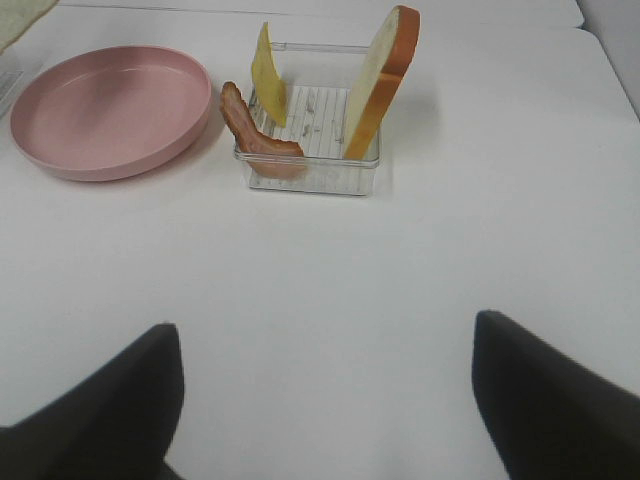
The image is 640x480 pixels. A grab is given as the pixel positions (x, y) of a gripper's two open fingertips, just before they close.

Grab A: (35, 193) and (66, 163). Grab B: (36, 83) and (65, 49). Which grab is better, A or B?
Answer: A

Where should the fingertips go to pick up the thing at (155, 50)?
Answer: [[153, 116], [231, 129]]

